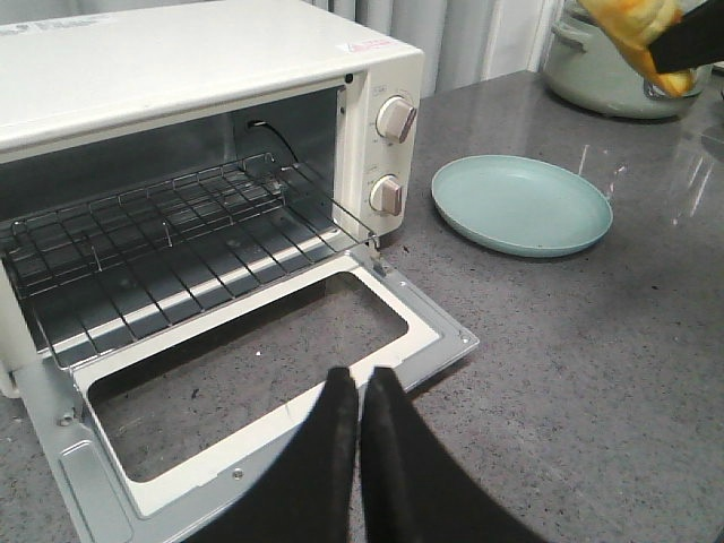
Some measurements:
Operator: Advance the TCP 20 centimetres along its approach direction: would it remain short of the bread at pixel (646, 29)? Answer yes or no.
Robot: yes
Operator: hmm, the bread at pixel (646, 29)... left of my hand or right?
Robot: right
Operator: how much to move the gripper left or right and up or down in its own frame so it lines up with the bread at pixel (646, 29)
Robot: right 18.1 centimetres and up 7.7 centimetres
